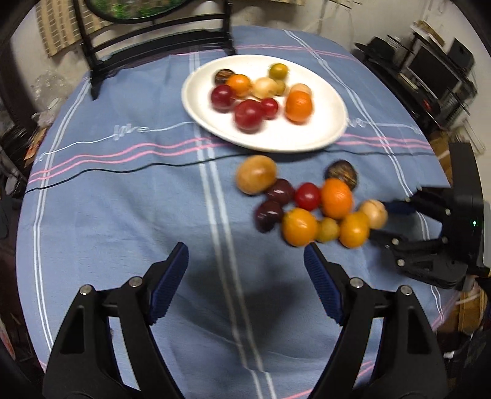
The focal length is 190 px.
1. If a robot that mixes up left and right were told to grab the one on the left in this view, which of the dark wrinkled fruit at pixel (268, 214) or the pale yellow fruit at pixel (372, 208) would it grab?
The pale yellow fruit.
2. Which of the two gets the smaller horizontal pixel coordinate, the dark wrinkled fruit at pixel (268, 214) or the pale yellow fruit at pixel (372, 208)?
The dark wrinkled fruit.
